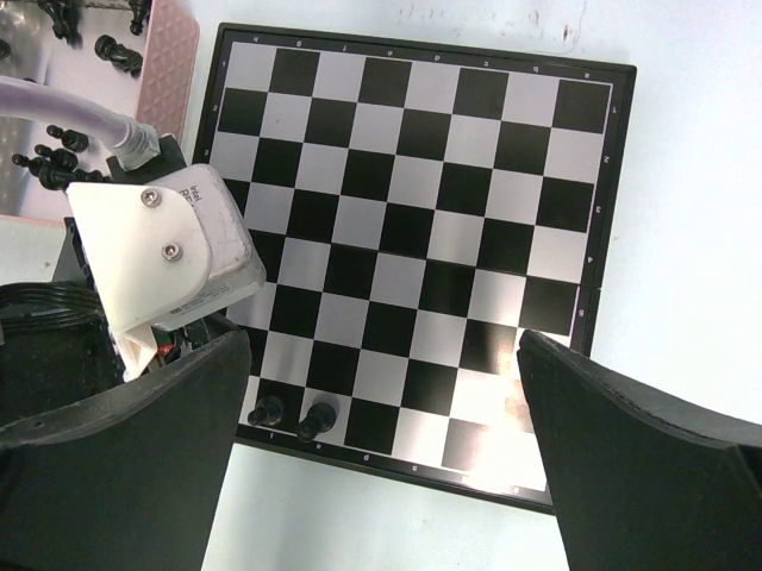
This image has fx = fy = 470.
Is the chessboard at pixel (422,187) within a radius of 34 cm around the gripper fingertips?
yes
